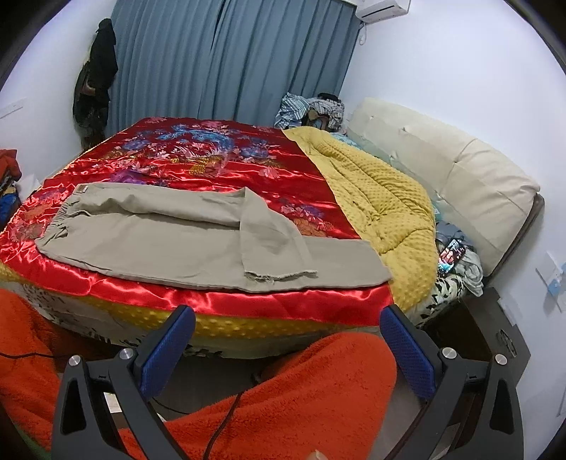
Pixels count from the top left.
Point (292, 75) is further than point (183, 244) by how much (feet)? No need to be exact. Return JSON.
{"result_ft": 5}
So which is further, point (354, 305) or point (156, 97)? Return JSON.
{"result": "point (156, 97)"}
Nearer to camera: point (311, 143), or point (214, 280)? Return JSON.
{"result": "point (214, 280)"}
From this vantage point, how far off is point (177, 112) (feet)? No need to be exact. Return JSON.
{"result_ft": 6}
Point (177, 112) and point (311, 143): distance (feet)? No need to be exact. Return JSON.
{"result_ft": 6}
